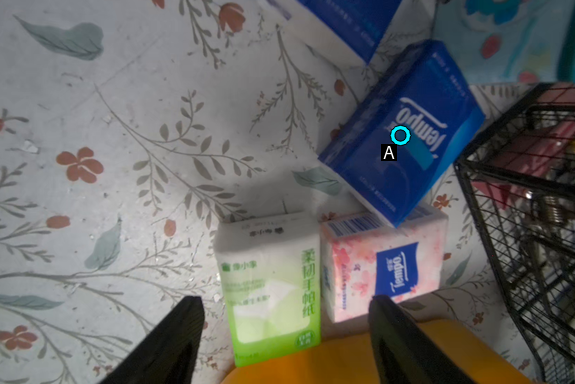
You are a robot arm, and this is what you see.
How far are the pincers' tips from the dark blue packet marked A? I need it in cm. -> 8.9
